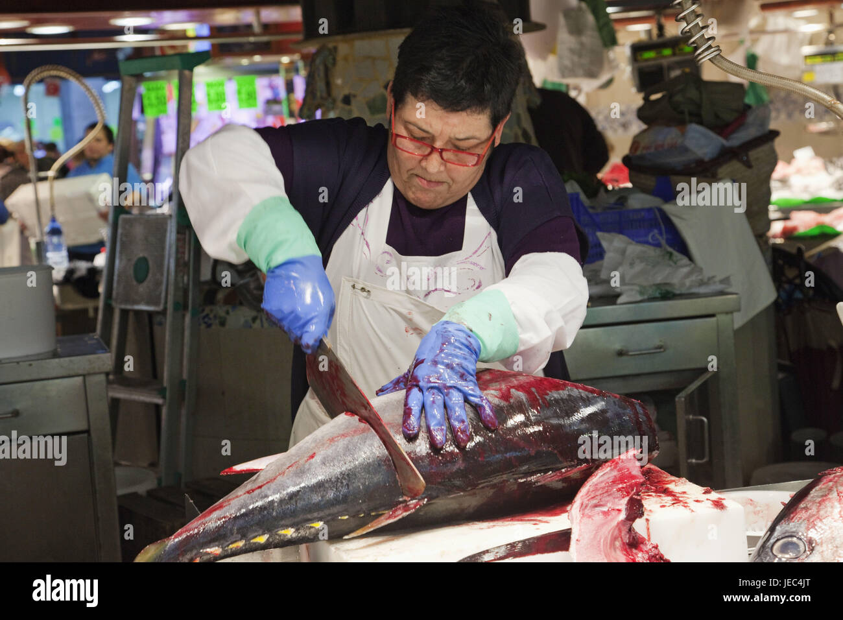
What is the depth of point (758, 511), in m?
1.77
